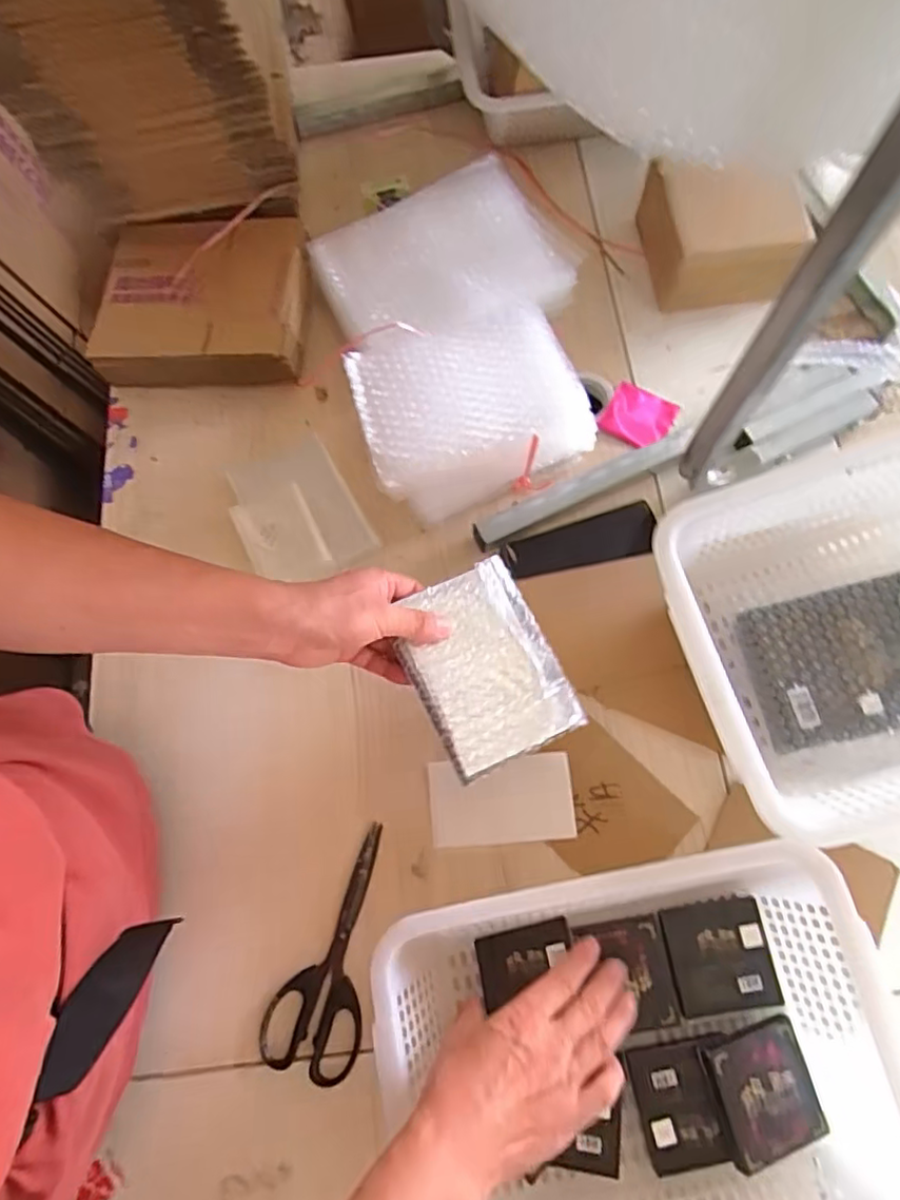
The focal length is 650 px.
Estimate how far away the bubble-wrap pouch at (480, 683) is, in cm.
53.4
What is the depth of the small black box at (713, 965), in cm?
53.2
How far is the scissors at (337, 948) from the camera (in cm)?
56.1
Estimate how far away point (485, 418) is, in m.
0.616
